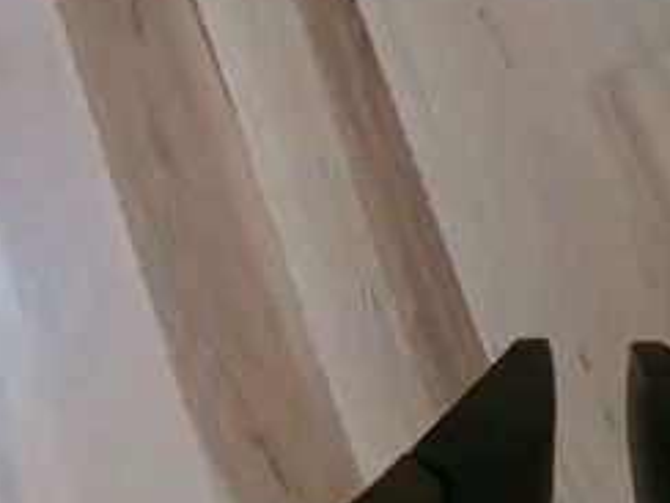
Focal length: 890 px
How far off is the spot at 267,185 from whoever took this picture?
Around 25.5 centimeters.
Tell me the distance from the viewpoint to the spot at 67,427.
I'd estimate 28.2 centimeters.
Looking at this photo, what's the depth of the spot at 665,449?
Somewhere near 8.0 centimeters.
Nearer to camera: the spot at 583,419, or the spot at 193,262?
The spot at 583,419, I think.
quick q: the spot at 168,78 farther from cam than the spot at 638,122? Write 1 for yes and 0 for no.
1
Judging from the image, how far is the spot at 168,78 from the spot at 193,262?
It's about 5.4 centimeters.
